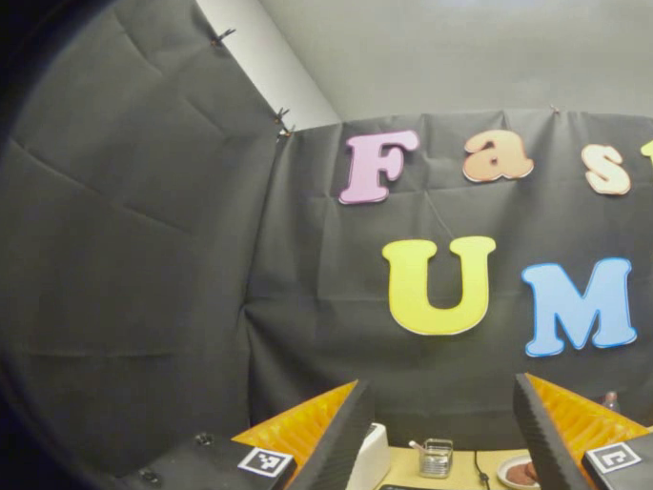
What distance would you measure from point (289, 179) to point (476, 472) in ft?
4.51

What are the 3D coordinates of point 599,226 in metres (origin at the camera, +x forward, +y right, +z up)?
(0.673, 0.843, 0.074)

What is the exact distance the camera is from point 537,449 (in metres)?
0.07

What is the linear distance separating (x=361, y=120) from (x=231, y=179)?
2.208ft

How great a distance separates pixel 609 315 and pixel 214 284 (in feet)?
4.14

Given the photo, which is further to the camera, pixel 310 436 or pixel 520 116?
pixel 520 116

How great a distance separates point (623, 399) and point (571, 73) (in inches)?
105.50

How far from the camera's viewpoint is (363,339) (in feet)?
2.93

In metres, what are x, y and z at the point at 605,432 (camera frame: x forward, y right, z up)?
(0.053, 0.089, -0.080)

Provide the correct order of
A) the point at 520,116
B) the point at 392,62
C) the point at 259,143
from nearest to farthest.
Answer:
the point at 520,116 → the point at 259,143 → the point at 392,62

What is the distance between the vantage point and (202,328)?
90.0cm

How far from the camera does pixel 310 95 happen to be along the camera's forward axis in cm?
246.7

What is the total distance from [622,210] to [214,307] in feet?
4.70

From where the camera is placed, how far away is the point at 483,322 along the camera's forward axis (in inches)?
29.94

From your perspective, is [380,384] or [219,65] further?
[219,65]

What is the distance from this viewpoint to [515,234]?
0.80 metres

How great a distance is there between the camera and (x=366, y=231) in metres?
1.03

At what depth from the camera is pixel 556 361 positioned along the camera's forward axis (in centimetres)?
62.3

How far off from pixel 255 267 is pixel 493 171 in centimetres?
96.3

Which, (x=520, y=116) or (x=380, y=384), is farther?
(x=520, y=116)

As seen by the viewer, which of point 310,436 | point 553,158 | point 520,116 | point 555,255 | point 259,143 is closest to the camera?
point 310,436

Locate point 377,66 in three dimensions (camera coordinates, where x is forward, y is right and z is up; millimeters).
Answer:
(2223, 287, 1760)

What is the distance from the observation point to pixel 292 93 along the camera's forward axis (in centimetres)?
221.9
